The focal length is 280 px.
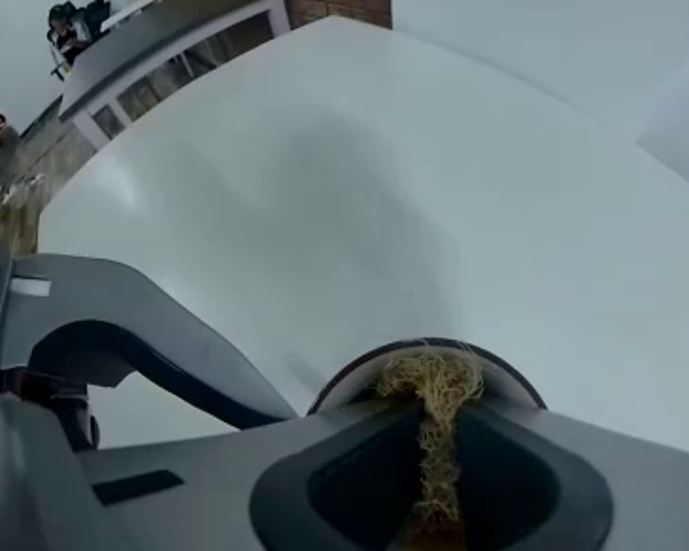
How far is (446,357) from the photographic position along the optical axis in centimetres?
10.1

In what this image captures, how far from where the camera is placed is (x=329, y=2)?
643 millimetres

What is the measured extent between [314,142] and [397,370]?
0.837 ft

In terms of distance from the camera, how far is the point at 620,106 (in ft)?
0.609

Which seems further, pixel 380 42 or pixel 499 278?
pixel 380 42

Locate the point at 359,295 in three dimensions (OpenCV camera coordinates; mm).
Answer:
(11, 15, 213)

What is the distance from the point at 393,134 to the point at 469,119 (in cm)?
8.8

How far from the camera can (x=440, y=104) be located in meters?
0.279

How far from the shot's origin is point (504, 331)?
0.178 m

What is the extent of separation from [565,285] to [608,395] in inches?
3.61

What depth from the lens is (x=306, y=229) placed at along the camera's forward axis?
0.245 meters

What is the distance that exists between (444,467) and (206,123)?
0.419 m

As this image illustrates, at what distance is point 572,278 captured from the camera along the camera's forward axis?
0.177 m

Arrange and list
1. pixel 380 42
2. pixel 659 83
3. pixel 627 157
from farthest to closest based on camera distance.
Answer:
pixel 380 42 > pixel 627 157 > pixel 659 83

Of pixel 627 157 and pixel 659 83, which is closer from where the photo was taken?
pixel 659 83

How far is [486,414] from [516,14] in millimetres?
399

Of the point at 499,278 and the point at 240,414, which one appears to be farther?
the point at 499,278

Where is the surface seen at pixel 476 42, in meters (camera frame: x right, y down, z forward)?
(0.155, -0.316, 0.282)

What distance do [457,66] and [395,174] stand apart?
0.221 metres

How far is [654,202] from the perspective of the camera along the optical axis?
176mm

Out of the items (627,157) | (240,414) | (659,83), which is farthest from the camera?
(627,157)

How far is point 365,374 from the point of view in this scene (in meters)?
0.108

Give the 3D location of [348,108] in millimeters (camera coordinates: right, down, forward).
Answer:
(-5, -188, 300)
